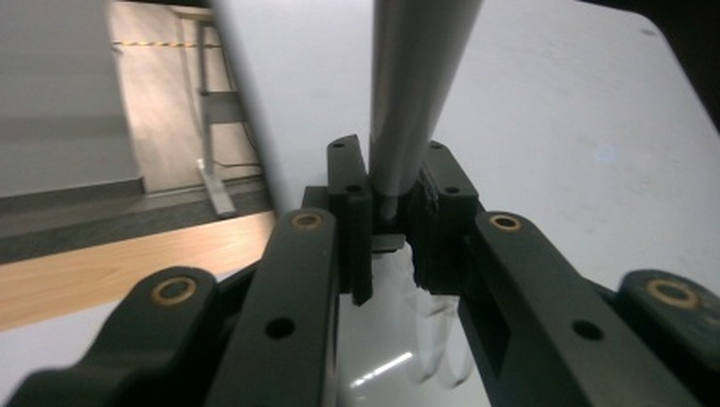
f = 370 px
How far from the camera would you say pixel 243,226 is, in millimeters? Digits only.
377

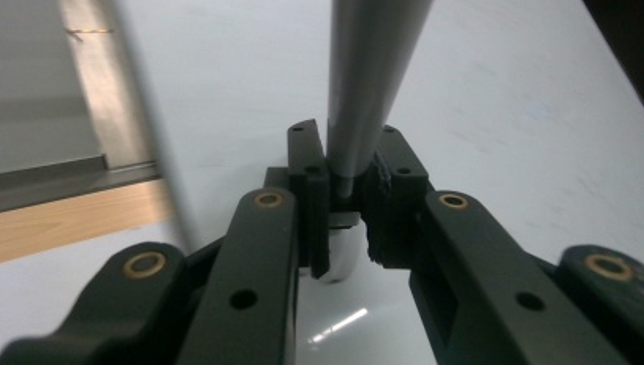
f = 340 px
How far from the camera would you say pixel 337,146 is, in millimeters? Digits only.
85

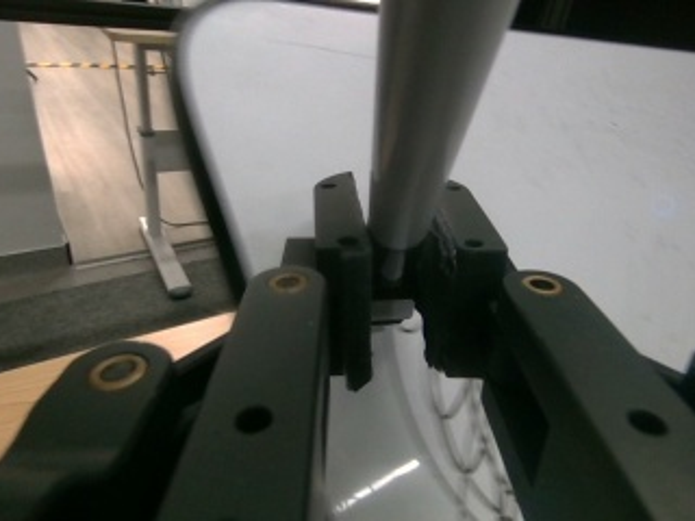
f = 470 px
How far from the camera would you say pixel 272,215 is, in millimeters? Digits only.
115

